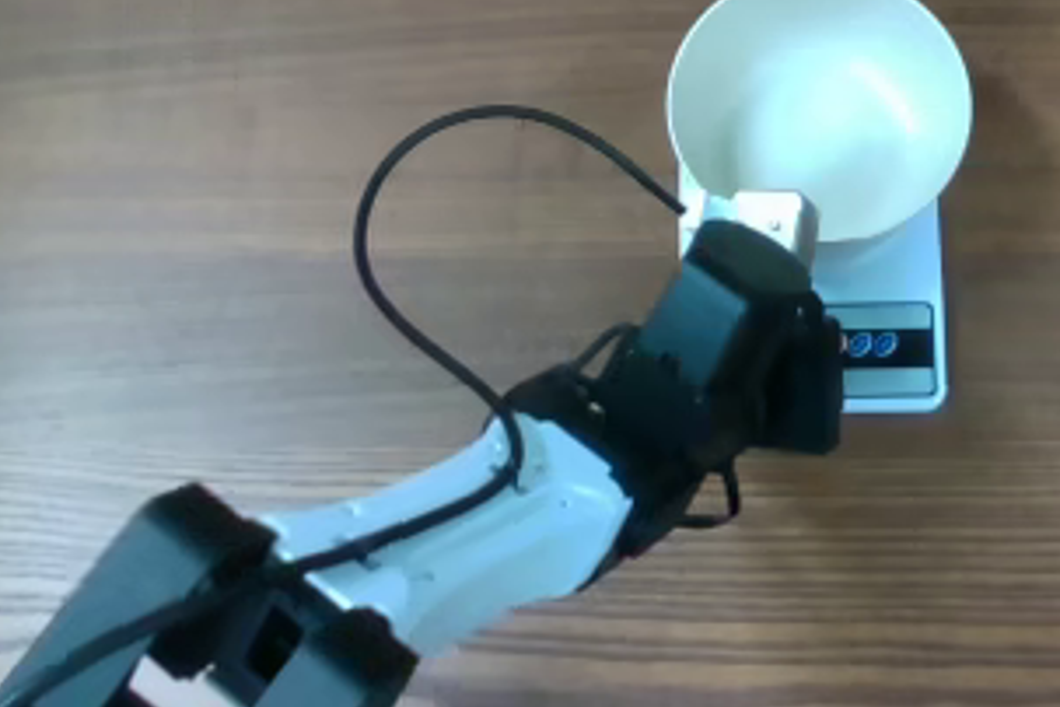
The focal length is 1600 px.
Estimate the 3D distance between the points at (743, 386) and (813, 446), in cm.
10.4
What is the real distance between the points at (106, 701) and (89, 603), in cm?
2.8
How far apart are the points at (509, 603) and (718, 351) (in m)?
0.145
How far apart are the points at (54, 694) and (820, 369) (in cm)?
42.0
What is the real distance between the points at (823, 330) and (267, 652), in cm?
37.3
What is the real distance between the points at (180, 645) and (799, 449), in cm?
37.4
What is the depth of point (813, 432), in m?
0.798
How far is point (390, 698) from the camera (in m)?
0.452
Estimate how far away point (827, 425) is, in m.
0.794
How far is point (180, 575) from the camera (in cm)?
45.4
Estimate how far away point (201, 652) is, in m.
0.490
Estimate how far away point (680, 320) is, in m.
0.675
